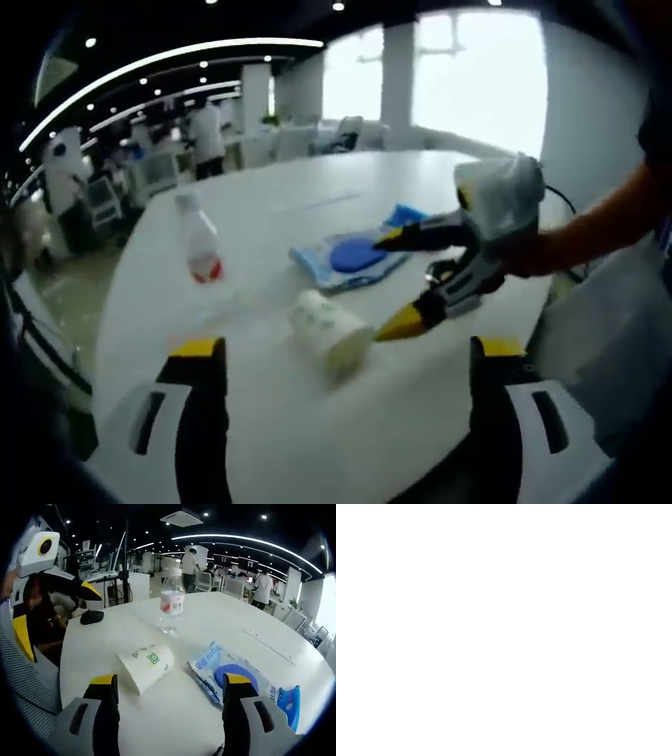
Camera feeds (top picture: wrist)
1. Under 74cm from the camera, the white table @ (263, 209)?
Yep
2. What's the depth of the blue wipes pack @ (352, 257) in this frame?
37.7cm
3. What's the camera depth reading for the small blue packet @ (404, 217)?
48.2cm
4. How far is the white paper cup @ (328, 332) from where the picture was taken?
19.7cm
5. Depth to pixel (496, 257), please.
15.5cm
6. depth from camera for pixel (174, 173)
158.6cm
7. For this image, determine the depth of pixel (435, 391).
19.2cm
